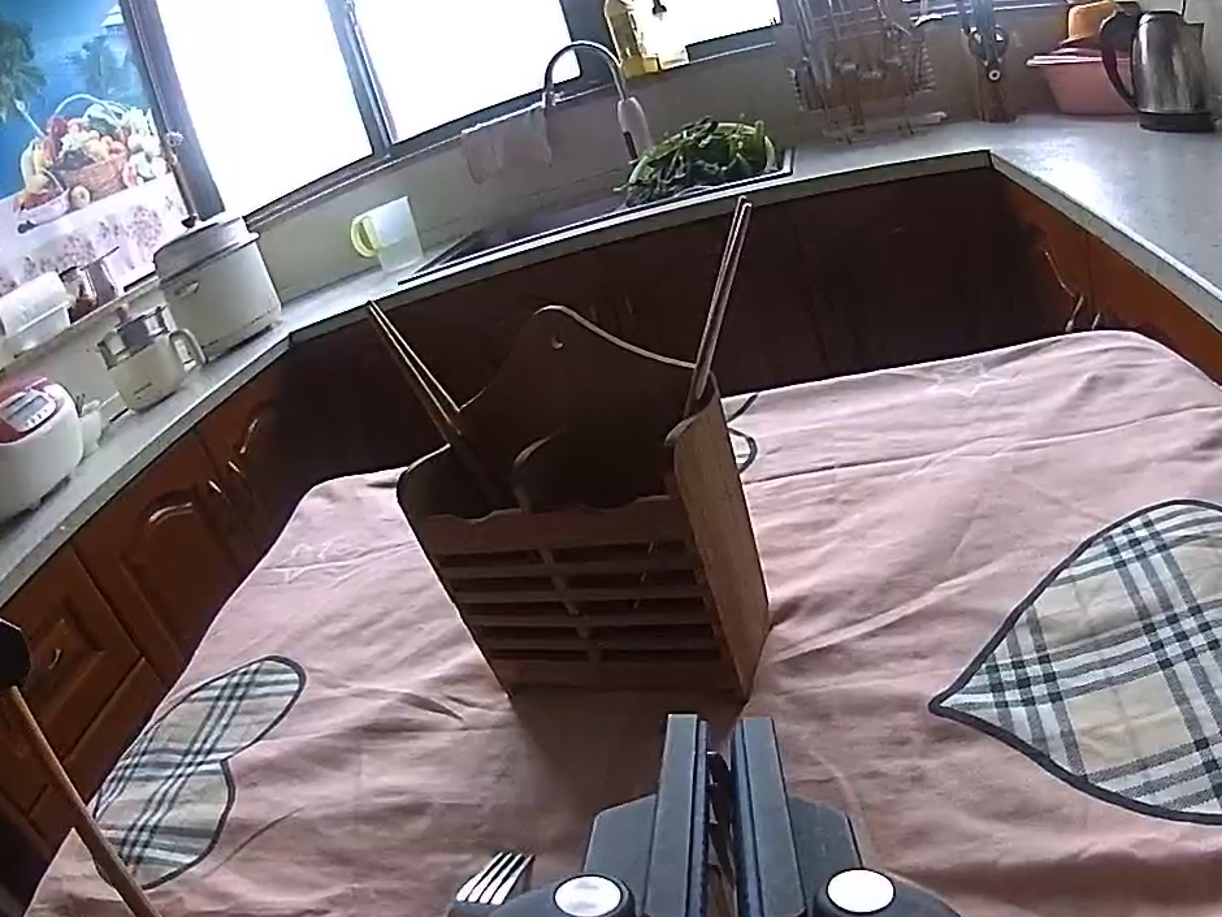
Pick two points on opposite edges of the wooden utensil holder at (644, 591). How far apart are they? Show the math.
True size: about 13.2 cm
Opposite edges: (559, 430), (611, 688)
Size in pixels = sqrt((611 - 559)^2 + (688 - 430)^2) = 263 px
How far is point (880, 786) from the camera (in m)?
0.315
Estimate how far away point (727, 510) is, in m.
0.368
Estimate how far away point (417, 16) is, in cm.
177.4
